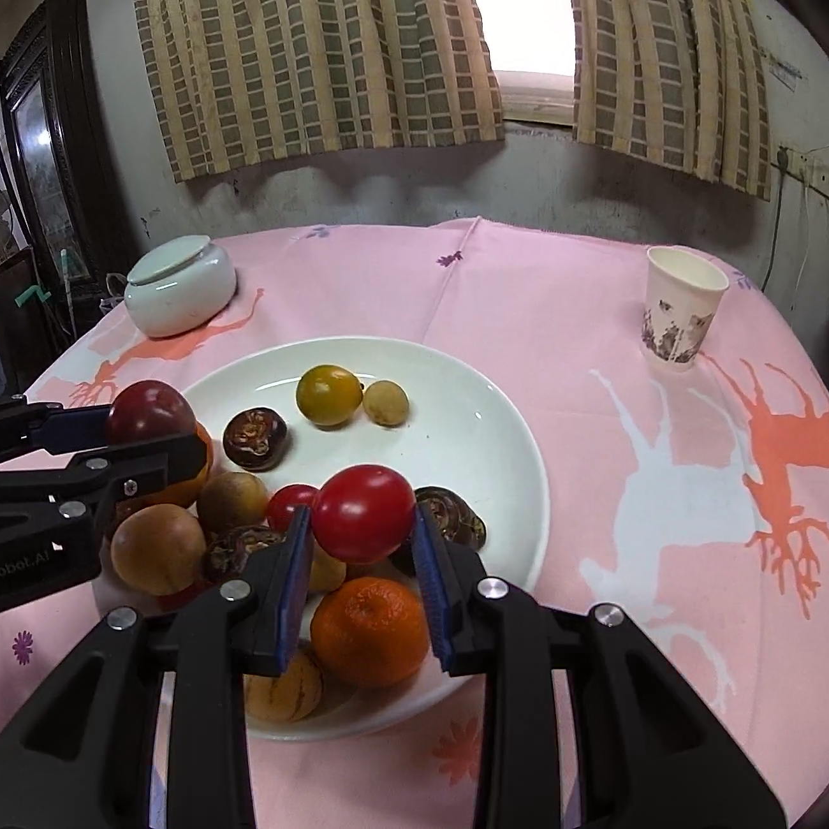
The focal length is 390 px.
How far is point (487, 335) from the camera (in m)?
0.299
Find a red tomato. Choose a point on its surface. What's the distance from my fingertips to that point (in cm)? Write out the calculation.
Where the fingertips would meet: at (369, 524), depth: about 12.9 cm
Red tomato: at (363, 520), depth: about 10.8 cm
Ahead = object depth - fingertip depth = 10.8 - 12.9 = -2.1 cm
Right of the fingertips: about -0.2 cm
Down from the fingertips: about -0.7 cm
Straight-line distance = sqrt(ahead^2 + right^2 + down^2) = sqrt((-2.1)^2 + (-0.2)^2 + (-0.7)^2) = 2.2 cm
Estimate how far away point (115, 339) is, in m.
0.422
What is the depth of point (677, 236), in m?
0.630
